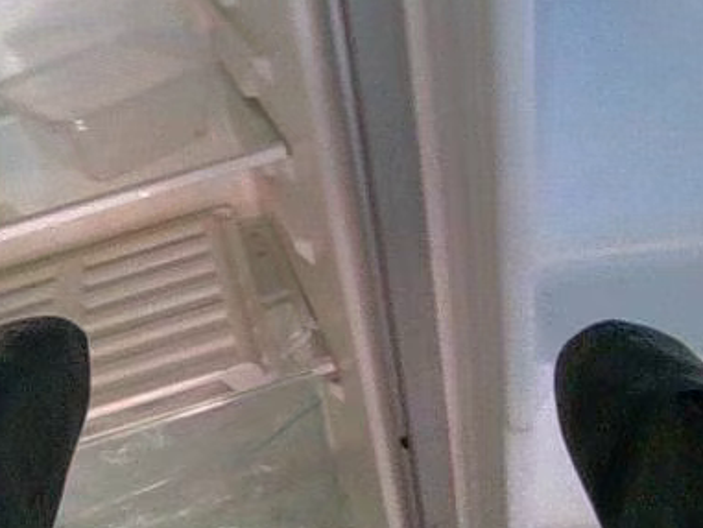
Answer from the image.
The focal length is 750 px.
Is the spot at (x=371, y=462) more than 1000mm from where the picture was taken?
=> nope
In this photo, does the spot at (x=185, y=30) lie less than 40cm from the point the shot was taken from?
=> nope
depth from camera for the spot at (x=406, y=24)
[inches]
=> 11.1in
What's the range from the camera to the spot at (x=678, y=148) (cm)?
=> 31.6cm
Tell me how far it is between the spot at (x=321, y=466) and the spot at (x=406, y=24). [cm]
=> 43.7cm
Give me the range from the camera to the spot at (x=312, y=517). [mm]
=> 659mm
